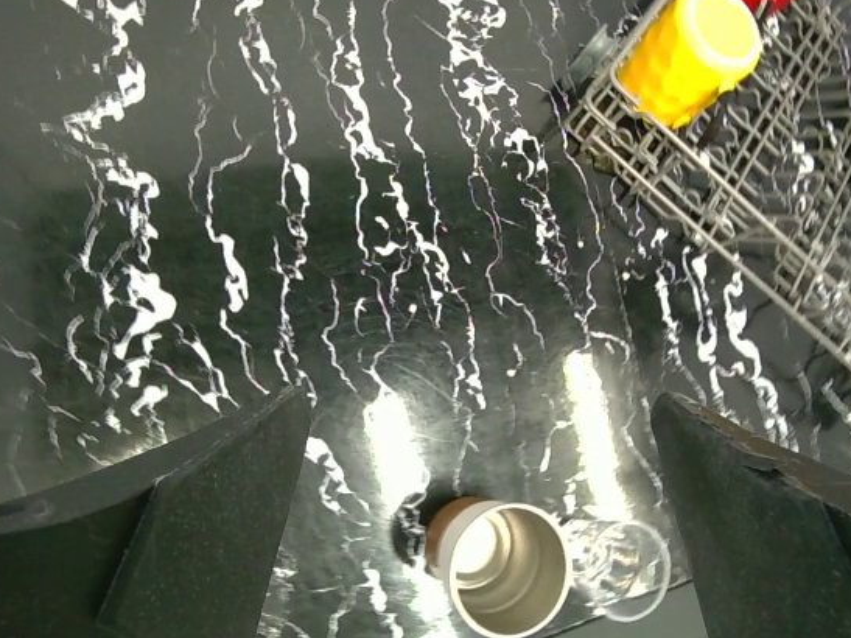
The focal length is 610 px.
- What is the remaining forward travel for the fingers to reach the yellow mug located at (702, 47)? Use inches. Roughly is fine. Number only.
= 15
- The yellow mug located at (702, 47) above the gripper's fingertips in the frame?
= yes
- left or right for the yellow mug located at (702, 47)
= right
